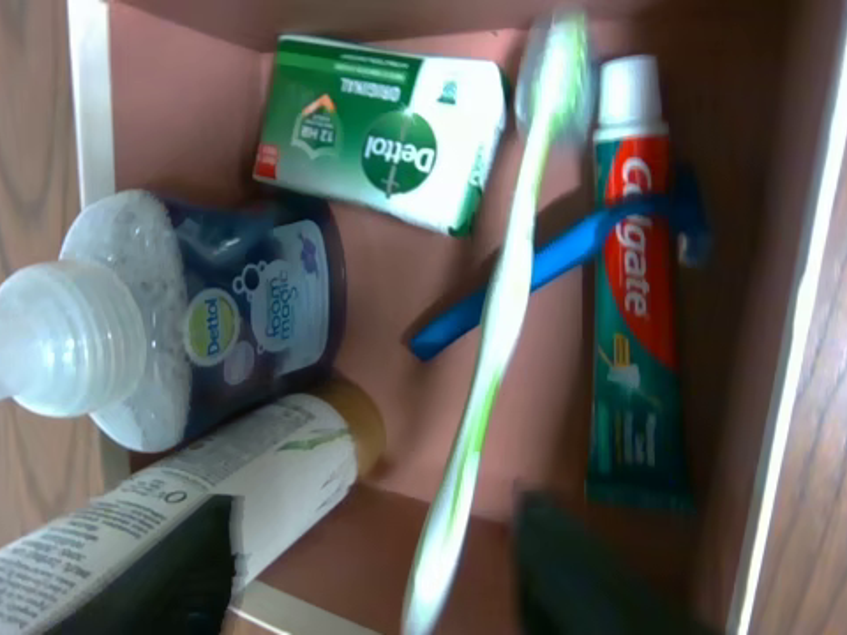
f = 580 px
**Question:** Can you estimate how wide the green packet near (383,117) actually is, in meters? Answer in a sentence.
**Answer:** For the green packet near (383,117), the width is 0.051 meters.

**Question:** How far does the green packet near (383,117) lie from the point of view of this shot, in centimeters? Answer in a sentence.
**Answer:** The green packet near (383,117) appears at a camera distance of 19.1 centimeters.

